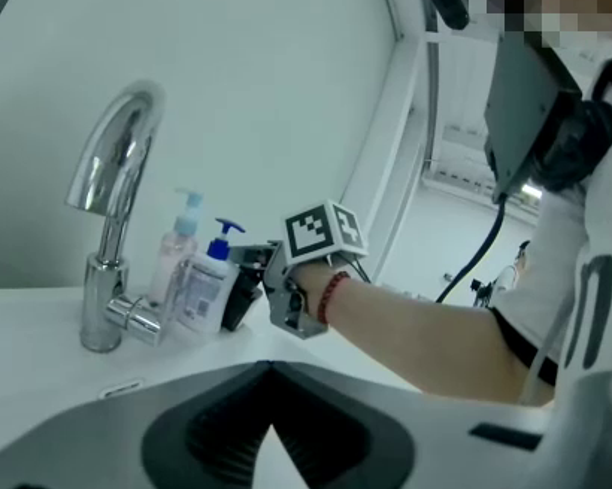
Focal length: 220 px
I'm checking: the surface at (354,103) further than 50 cm from the camera? Return a boolean.
true
If I'm looking through this camera, how far away is the surface at (417,234)?
approx. 383.5 cm
What depth would a depth sensor at the camera report for the surface at (358,207)?
approx. 141.4 cm
